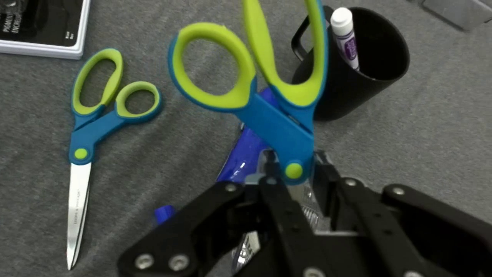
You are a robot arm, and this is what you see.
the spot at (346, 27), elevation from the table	13.4 centimeters
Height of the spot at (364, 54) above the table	6.6 centimeters
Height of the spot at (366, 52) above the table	6.9 centimeters
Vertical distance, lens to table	27.7 centimeters
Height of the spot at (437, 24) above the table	0.0 centimeters
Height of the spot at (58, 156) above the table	0.0 centimeters
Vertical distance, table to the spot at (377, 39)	8.7 centimeters
